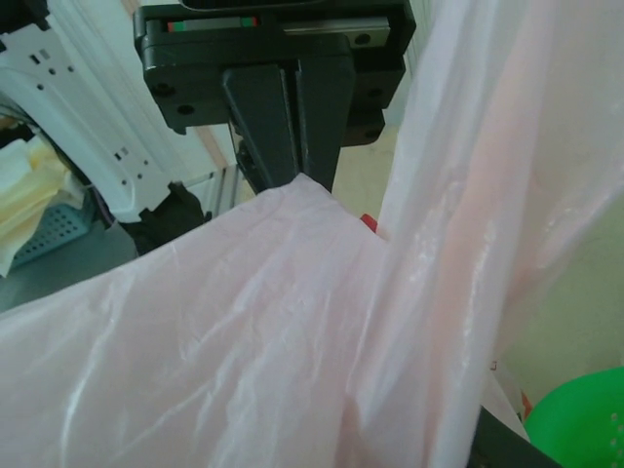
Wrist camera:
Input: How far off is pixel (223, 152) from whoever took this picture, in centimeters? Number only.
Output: 77.7
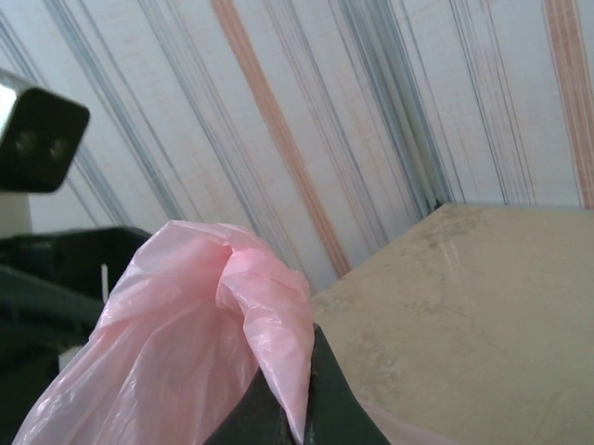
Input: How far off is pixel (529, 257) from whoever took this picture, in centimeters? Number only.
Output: 46.8
